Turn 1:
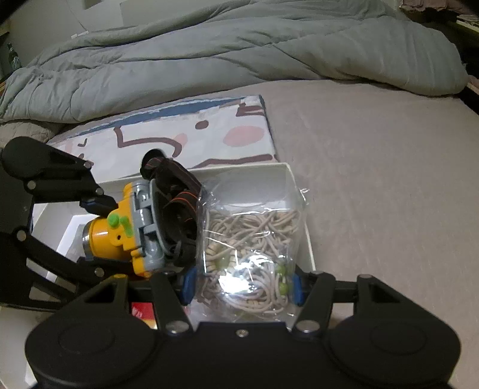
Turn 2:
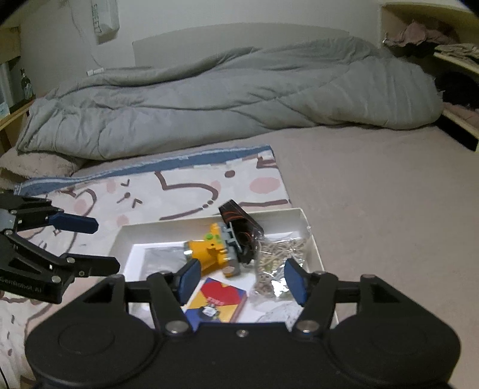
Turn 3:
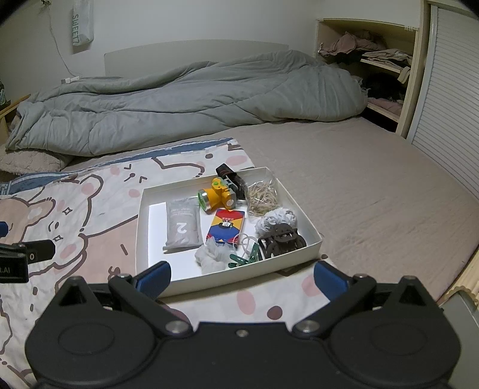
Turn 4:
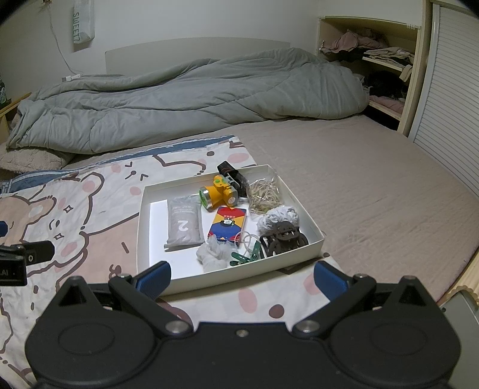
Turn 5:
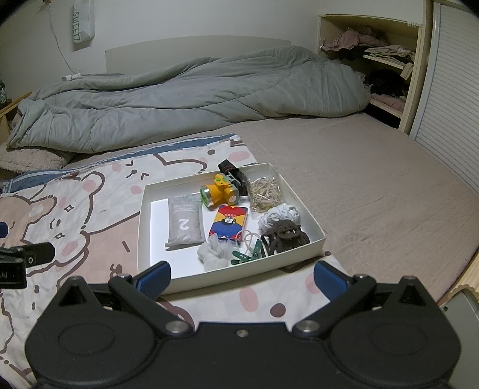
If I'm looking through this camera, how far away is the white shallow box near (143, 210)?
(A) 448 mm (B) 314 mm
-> (A)
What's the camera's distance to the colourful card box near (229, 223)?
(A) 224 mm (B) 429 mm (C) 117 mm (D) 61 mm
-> (B)
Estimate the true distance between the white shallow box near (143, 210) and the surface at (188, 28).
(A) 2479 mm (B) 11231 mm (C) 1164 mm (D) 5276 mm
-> (C)
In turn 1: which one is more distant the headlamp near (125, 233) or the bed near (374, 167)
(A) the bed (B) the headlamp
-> (A)
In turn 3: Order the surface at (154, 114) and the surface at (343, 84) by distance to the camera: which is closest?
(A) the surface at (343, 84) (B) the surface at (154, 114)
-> (B)
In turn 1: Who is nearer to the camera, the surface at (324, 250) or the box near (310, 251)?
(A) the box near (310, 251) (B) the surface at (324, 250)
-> (A)
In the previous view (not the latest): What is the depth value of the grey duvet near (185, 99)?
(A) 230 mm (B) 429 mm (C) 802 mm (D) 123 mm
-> (C)
